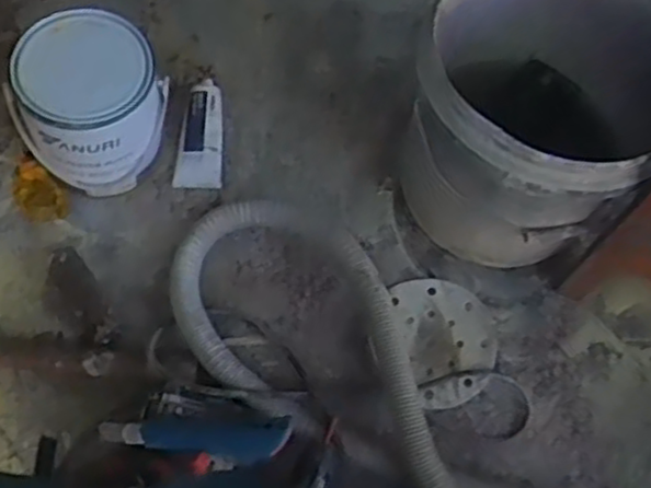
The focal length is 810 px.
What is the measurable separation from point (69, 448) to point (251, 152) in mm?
402

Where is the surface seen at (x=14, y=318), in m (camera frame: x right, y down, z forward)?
(-0.340, 0.082, 0.881)

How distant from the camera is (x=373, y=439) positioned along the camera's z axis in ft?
2.785

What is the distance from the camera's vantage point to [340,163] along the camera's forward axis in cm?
100.3

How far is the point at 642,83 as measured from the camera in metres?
0.875

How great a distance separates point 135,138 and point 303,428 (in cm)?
35.8

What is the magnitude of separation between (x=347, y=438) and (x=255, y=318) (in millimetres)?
166

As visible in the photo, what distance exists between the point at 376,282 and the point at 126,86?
0.333 meters

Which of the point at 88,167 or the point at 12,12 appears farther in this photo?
the point at 12,12

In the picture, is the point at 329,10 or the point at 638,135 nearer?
the point at 638,135

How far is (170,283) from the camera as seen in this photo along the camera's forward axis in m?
0.880

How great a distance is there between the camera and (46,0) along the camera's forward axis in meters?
1.073

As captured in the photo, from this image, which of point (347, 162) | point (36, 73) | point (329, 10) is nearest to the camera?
point (36, 73)

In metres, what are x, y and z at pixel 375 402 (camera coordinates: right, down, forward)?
(0.053, 0.168, 0.870)

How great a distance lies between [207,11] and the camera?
3.577 ft

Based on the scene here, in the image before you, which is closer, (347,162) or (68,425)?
(68,425)

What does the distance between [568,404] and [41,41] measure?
68.4cm

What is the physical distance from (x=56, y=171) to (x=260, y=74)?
299mm

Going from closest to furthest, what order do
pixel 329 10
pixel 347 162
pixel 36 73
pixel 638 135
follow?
pixel 36 73 < pixel 638 135 < pixel 347 162 < pixel 329 10

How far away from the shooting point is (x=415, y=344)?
906 mm

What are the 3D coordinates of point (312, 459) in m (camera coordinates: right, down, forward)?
(-0.013, 0.215, 0.818)

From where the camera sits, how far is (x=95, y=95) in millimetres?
827

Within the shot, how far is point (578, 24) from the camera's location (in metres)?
0.910
